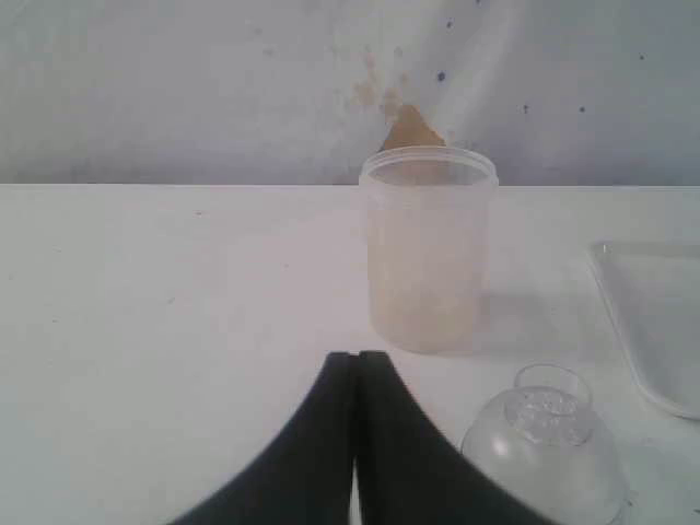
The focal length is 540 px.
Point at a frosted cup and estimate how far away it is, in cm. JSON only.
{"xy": [429, 194], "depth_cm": 34.7}
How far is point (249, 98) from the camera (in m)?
0.735
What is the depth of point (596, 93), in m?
0.695
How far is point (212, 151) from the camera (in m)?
0.776
